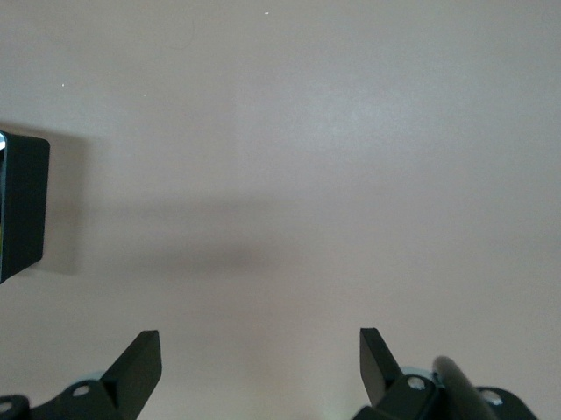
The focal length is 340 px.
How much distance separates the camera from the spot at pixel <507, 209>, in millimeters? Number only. 580
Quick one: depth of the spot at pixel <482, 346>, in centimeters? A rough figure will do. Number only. 62
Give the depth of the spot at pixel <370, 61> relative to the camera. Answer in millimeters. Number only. 548
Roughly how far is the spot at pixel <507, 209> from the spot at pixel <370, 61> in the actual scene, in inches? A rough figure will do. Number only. 14
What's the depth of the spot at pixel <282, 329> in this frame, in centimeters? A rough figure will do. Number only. 63
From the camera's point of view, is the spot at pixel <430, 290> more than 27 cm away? yes
